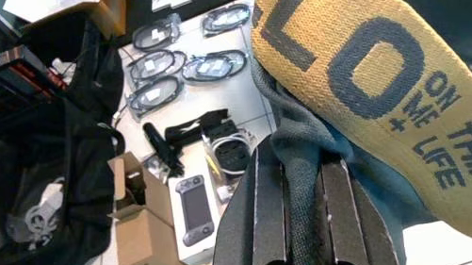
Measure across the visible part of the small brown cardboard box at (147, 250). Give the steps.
Actual size ~ 13.6 cm
Edge pixels: (118, 261), (174, 241)
Apparent size = sqrt((174 - 118)**2 + (261 - 241)**2) = 59 px
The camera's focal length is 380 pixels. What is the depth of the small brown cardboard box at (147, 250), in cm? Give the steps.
Distance from the camera = focal length * actual size / apparent size = 380 * 13.6 / 59 = 87.6 cm
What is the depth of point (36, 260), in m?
0.906
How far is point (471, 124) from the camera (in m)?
0.077
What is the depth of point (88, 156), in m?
1.057
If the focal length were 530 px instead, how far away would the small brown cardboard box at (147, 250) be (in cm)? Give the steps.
Distance from the camera = focal length * actual size / apparent size = 530 * 13.6 / 59 = 122.2 cm
